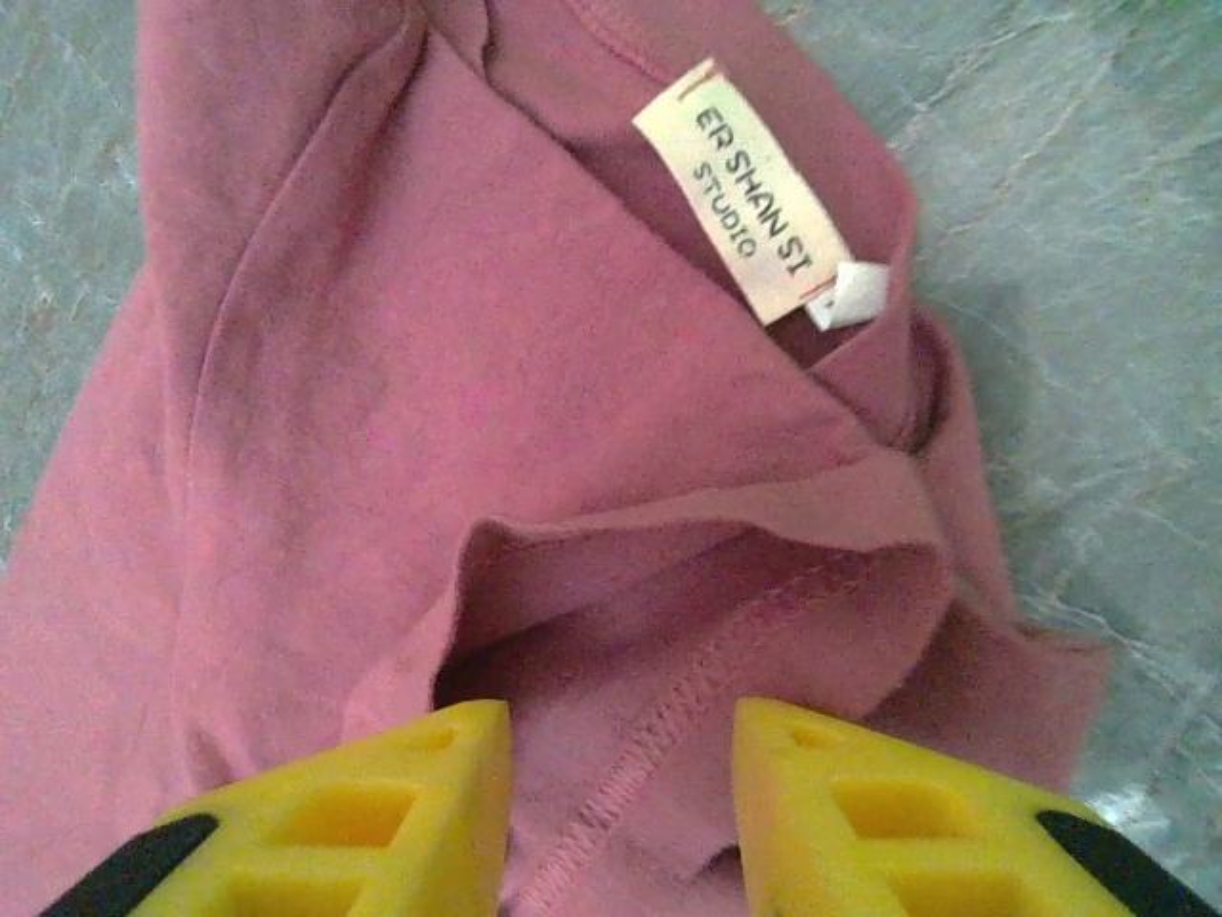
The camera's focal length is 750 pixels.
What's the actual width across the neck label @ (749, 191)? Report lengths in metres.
0.017 metres.
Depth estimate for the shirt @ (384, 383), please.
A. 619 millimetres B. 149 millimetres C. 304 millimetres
B
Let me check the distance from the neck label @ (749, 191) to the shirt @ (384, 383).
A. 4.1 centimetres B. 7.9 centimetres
B
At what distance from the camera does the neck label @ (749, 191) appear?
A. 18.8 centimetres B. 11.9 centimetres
B
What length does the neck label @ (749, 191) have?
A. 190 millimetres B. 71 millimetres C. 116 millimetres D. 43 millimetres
D
